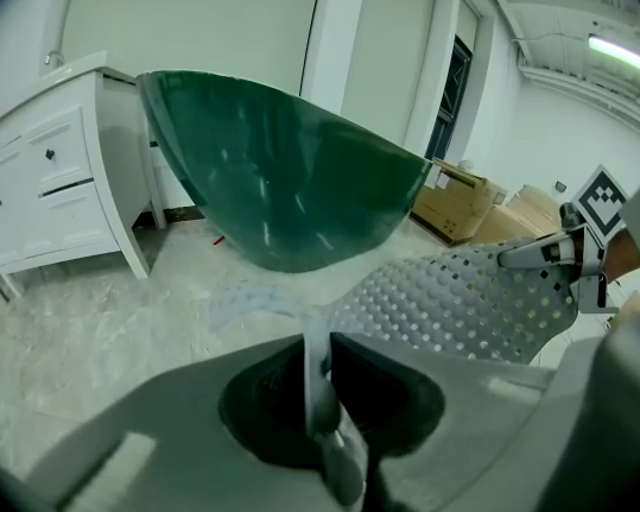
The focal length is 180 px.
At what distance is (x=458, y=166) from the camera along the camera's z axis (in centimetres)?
110.5

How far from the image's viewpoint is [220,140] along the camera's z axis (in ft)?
0.922

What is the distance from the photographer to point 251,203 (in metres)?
0.417

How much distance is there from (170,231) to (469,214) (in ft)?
5.888

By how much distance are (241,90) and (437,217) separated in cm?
137.6

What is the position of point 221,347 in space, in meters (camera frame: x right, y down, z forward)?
(-0.285, 0.269, 0.459)

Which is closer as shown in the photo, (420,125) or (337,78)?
(337,78)

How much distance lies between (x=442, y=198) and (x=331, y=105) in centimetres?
96.6

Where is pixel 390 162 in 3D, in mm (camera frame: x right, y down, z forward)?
(221, -294, 501)

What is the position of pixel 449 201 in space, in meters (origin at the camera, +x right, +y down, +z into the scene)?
(0.892, -0.368, 1.046)

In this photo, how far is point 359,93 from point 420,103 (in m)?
0.584

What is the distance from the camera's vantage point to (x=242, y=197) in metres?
0.399

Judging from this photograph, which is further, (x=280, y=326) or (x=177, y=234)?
(x=177, y=234)

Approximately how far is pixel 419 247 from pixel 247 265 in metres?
1.004

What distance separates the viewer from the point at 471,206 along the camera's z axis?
2.984 ft

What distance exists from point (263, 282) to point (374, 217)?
51.0 cm

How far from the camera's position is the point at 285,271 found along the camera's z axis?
0.722 m

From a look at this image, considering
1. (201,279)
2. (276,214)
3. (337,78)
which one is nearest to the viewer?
(276,214)

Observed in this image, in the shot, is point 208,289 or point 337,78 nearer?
point 208,289

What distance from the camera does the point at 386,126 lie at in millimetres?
1164

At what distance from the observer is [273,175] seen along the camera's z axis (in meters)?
0.368

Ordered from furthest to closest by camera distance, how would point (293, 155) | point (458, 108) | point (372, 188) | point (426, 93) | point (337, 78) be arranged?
point (458, 108) → point (426, 93) → point (337, 78) → point (372, 188) → point (293, 155)

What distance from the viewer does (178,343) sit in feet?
1.410
